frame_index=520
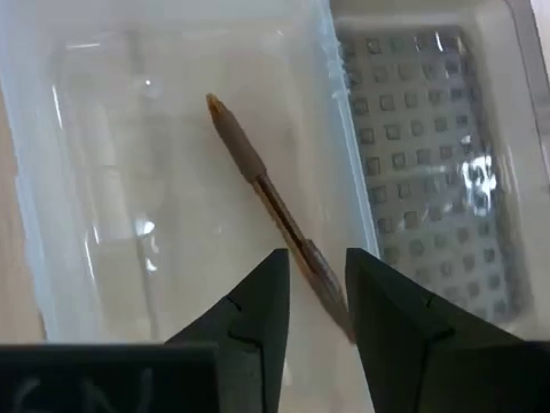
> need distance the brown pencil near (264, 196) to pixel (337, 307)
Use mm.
Around 72 millimeters
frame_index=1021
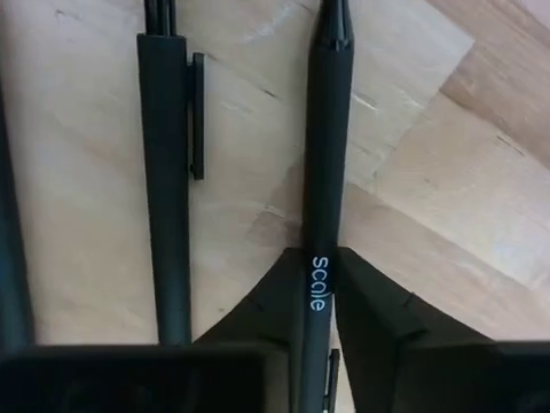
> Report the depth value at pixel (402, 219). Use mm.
Around 98 millimeters
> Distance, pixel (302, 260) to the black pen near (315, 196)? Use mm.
Around 18 millimeters
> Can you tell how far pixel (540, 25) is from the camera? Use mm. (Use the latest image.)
Around 78 millimeters
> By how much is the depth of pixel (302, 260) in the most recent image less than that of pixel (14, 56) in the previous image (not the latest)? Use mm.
73 millimeters
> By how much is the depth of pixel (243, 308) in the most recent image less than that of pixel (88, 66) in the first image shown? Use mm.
106 millimeters
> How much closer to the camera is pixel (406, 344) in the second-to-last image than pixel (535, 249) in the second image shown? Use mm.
38 millimeters
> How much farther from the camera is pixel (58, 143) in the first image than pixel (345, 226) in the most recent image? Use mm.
73 millimeters
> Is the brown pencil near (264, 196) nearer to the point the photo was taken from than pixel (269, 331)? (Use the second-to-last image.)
Nope
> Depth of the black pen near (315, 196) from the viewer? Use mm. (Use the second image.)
Around 88 millimeters
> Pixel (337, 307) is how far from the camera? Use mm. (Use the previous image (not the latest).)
Around 200 millimeters
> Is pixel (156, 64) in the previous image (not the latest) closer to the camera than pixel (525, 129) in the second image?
Nope
